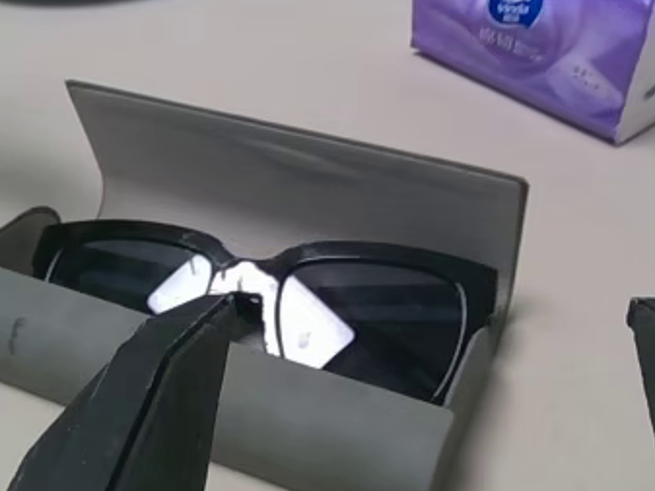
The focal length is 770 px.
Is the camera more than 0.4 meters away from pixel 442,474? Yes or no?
no
